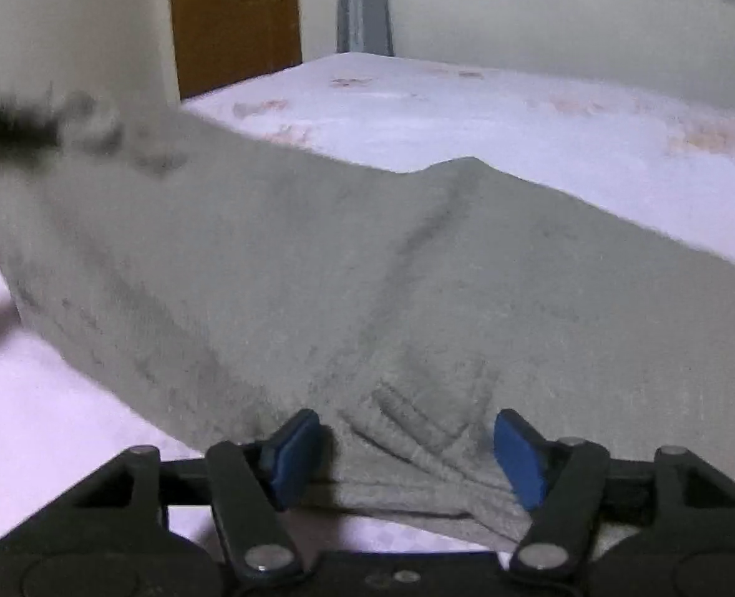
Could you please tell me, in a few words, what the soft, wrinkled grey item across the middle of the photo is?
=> A piece of grey fabric
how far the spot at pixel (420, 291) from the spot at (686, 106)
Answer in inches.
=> roughly 35.2 inches
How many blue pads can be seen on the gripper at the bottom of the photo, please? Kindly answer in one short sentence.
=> There are two blue pads on the gripper.
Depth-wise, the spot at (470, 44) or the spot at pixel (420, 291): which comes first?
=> the spot at pixel (420, 291)
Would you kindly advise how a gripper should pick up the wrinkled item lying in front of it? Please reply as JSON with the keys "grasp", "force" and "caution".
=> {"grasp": "pinch a raised fold or a loose edge between the fingers", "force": "gentle but firm enough to stop it slipping", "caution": "lift slowly and avoid pinching the patterned sheet underneath"}
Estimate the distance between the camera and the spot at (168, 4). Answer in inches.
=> roughly 75.8 inches
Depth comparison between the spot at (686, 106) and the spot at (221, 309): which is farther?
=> the spot at (686, 106)
